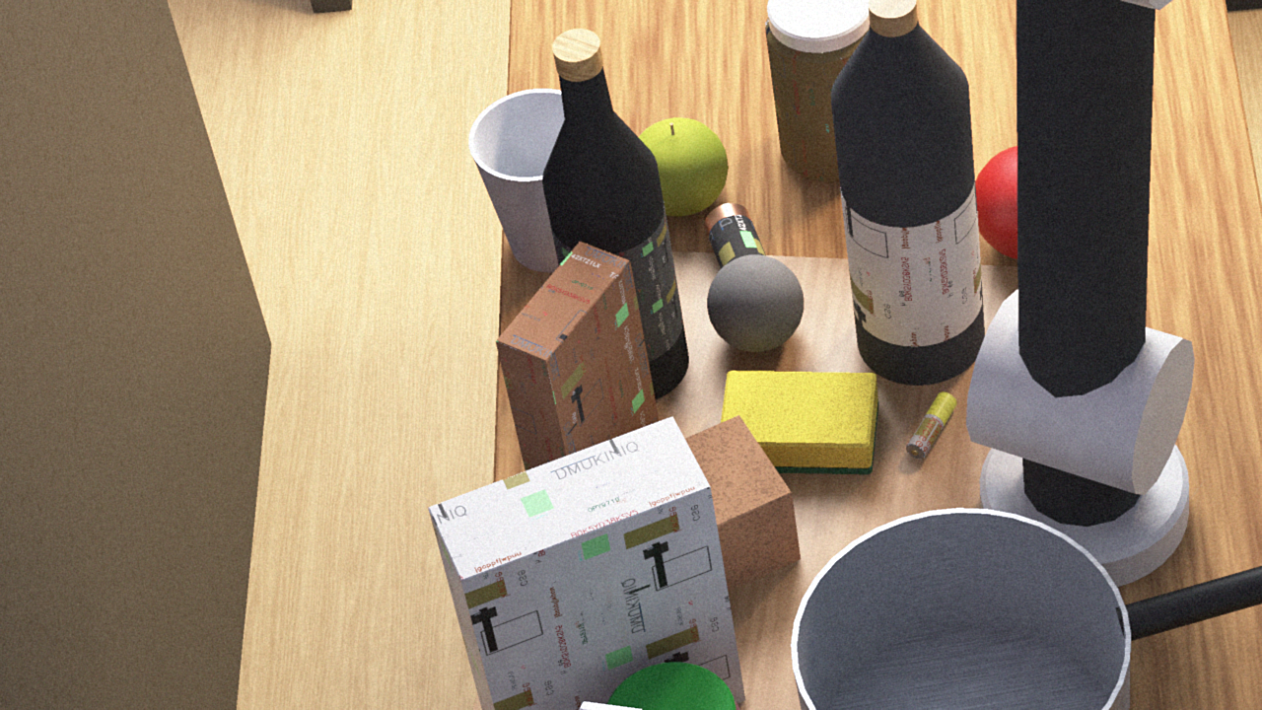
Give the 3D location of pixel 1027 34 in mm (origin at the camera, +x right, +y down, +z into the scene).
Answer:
(221, -179, 1837)

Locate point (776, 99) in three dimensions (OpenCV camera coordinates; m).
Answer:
(0.103, -0.182, 2.345)

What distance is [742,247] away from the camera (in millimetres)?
2300

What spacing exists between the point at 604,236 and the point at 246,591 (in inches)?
38.00

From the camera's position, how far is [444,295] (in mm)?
3215

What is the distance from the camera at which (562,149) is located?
2115 millimetres

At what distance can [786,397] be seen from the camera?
7.237 feet

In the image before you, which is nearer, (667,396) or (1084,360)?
(1084,360)

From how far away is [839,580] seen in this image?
201.6 cm

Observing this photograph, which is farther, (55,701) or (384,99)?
(384,99)

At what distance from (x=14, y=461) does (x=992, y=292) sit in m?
0.686

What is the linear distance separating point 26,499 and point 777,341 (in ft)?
1.754

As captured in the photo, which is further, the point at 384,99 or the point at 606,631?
the point at 384,99

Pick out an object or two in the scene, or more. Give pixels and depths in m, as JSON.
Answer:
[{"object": "sponge", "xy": [807, 418], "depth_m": 2.191}, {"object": "jar", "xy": [809, 76], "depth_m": 2.296}]

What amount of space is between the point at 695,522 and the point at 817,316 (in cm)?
38.4

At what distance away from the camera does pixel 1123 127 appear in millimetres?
1866

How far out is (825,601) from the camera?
2013 mm

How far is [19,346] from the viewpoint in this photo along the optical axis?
2.314 m
